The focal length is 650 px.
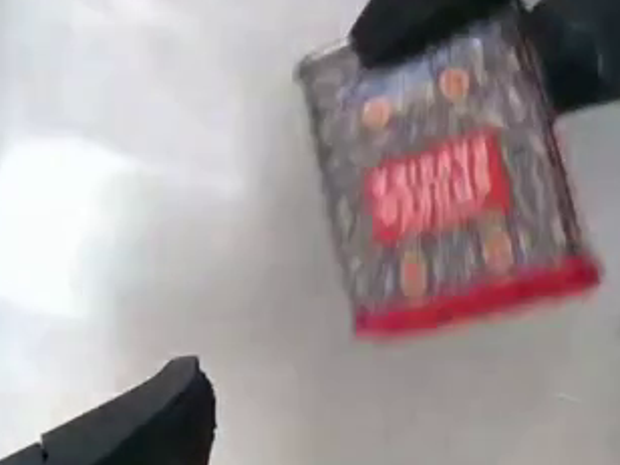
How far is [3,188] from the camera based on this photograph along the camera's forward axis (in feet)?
0.891

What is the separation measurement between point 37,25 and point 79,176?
0.200 feet

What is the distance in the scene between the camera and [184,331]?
28.9cm

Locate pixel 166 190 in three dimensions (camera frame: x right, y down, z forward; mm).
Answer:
(-60, -17, 288)

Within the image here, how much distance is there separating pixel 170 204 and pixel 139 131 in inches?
1.27

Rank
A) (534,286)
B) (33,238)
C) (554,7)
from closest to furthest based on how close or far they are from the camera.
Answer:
1. (534,286)
2. (554,7)
3. (33,238)

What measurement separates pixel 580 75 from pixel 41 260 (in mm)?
215

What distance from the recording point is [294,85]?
0.304 metres

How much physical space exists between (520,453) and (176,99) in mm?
247

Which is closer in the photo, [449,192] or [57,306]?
[449,192]

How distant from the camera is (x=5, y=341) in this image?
270 millimetres

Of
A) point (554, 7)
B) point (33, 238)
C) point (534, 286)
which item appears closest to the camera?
point (534, 286)

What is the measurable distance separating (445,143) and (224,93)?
0.159 meters

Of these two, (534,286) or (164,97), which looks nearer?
(534,286)

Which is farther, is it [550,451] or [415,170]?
[550,451]

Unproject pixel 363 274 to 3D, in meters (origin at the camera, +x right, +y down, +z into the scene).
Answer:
(0.014, 0.011, 0.165)

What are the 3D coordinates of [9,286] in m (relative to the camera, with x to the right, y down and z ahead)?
(-0.118, 0.022, 0.271)

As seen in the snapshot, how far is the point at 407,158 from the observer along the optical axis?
0.536 feet

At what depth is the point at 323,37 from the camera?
0.308 metres

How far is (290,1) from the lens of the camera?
1.001 feet

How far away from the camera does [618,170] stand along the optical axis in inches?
13.00

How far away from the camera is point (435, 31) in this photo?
160 mm
